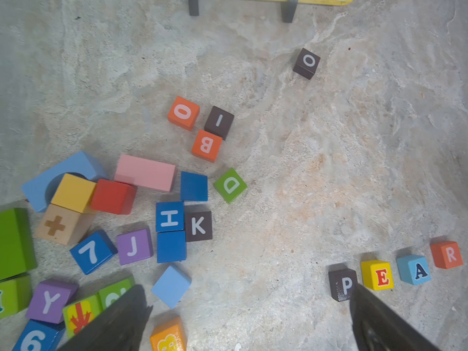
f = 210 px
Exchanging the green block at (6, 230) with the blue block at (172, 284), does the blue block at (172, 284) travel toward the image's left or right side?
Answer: Left.
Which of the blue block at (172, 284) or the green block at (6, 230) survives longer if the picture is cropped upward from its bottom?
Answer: The green block.
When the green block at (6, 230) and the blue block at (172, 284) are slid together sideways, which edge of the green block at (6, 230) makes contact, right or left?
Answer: Right.
